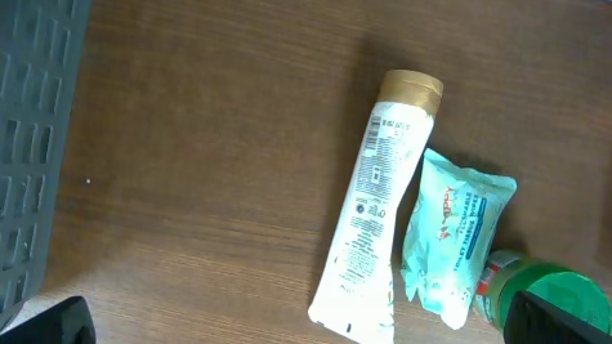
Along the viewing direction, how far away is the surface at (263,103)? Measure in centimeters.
36.0 centimeters
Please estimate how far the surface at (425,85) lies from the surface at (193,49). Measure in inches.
7.7 inches
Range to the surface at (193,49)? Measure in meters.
0.359 meters
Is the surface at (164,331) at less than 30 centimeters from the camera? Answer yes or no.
No
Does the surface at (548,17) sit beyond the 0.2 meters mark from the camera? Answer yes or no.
Yes
